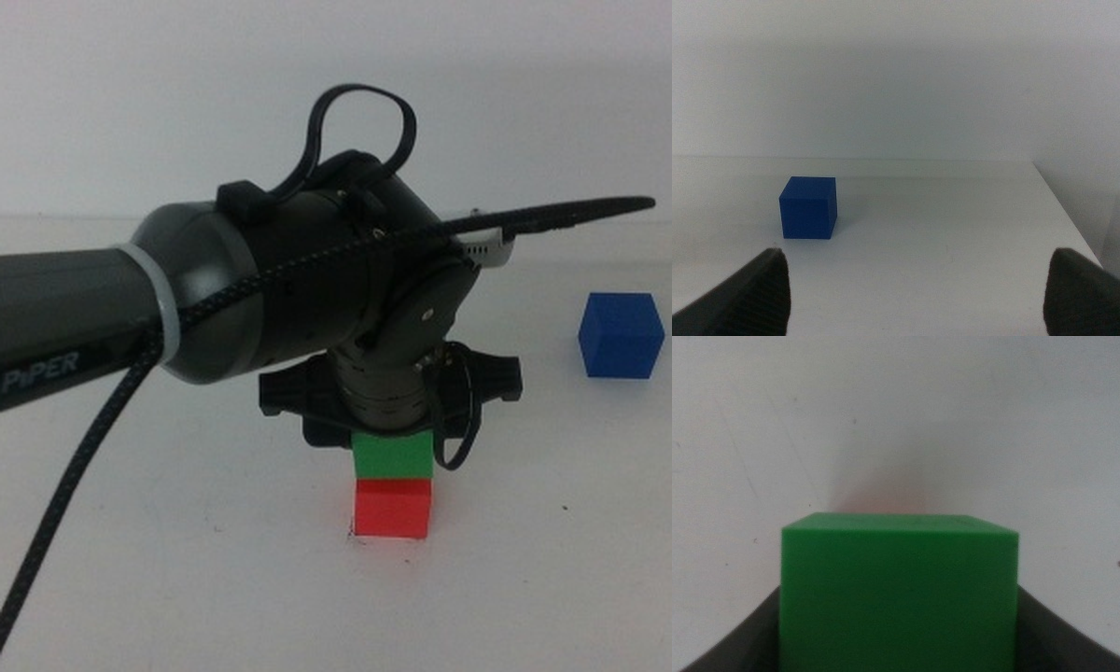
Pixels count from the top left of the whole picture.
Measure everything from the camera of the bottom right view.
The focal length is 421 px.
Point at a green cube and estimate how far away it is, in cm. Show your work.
Location: (899, 588)
Edge pixels: (781, 592), (1016, 592)
Size in pixels = 1016 − 781 = 235 px
Real size ≈ 5.6 cm
Depth = focal length × real size ÷ size in pixels = 421 × 5.6 ÷ 235 = 10.0 cm
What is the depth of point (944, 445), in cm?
19.9
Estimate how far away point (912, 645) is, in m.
0.094
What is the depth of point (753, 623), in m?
0.093
